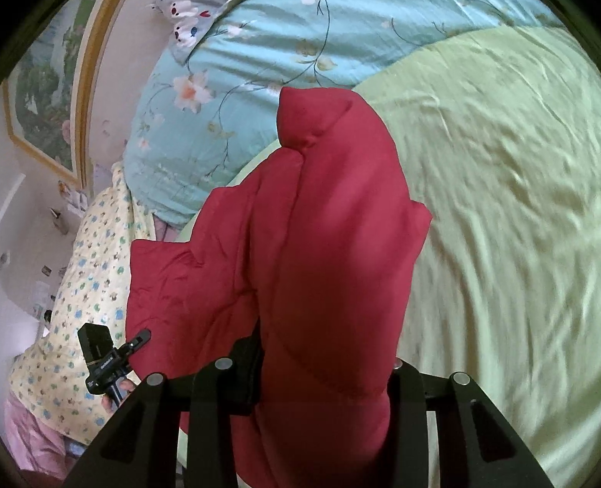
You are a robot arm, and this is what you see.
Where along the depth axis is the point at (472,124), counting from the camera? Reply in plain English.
The distance between the lens and the point at (472,124) is 18.2cm.
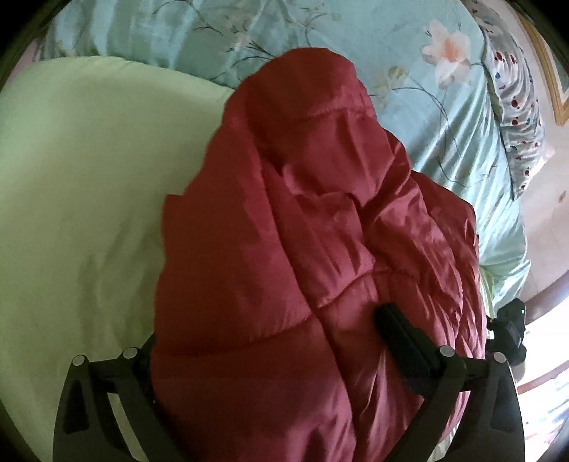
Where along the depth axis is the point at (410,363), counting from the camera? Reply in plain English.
The distance between the lens and the point at (410,363) is 6.7cm.
